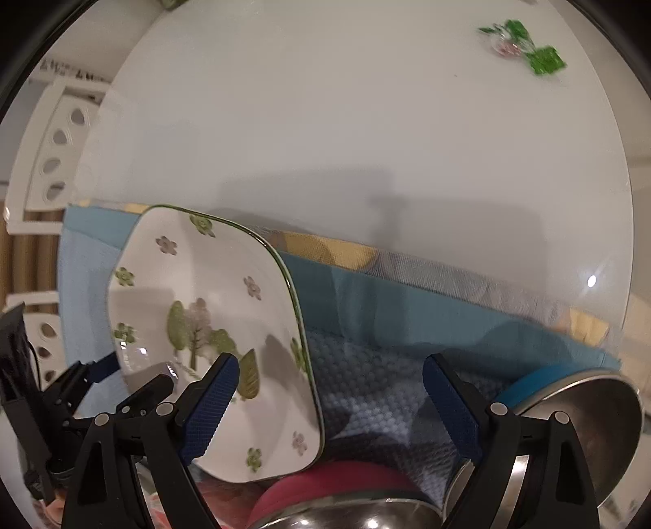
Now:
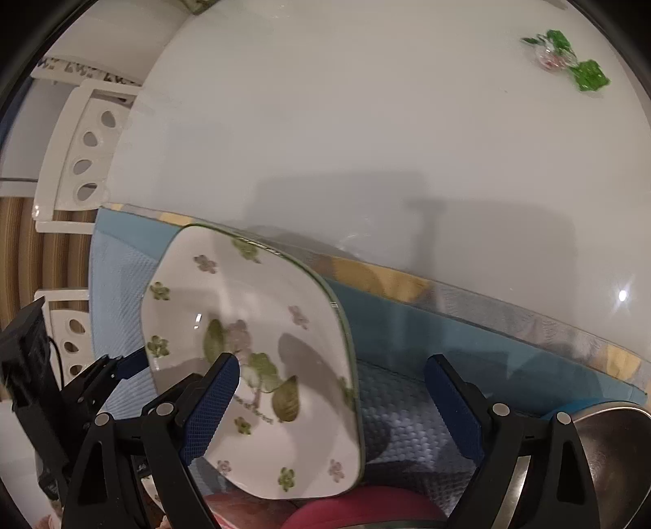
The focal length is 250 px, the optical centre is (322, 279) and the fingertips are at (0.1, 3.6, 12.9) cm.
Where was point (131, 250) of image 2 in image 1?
[97, 243]
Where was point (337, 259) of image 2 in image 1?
[288, 234]
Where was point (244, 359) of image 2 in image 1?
[204, 338]
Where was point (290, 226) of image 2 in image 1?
[246, 206]
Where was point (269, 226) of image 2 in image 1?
[228, 207]
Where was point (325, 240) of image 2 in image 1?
[278, 218]
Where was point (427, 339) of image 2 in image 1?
[378, 303]
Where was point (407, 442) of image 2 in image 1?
[370, 412]
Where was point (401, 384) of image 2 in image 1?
[356, 350]
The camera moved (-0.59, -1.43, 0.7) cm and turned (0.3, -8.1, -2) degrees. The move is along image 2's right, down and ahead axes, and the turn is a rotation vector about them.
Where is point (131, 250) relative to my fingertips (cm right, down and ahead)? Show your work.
Same point in image 1: (97, 243)
Lens distortion: too large to triangulate
Estimated depth: about 20.9 cm
Right of the camera: about -20.6 cm
Down from the camera: about -3.1 cm
From the fingertips = (right, down, depth) - fingertips = (-20.6, -3.1, 20.9) - (0.1, 3.6, 12.9) = (-20.7, -6.7, 8.0) cm
Between the fingers? no
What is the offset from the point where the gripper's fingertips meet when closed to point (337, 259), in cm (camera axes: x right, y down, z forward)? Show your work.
Same point in image 1: (288, 234)
Lens distortion: small
Without the rotation = (288, 234) rotated by (-0.3, 8.1, 2) degrees = (325, 235)
Shift in y = 235 - 259 = -24 px
Pixels from centre = 235 - 279 = -44 px
Depth = (focal length * move down - pixels from centre * move ahead) / shift = (250 * (-1.43) - (-44) * 0.7) / (-24) = (-357.5 - (-30.8)) / (-24) = -326.7 / (-24) = 13.6 cm
Right of the camera = (x - centre x) * depth / focal length = (337 - 322) * 13.6 / 250 = 0.8 cm
Down from the camera = (y - centre y) * depth / focal length = (259 - 279) * 13.6 / 250 = -1.1 cm
From the fingertips = (right, down, depth) - fingertips = (0.8, -1.1, 13.6) - (0.1, 3.6, 12.9) = (0.7, -4.7, 0.7) cm
Between the fingers? no
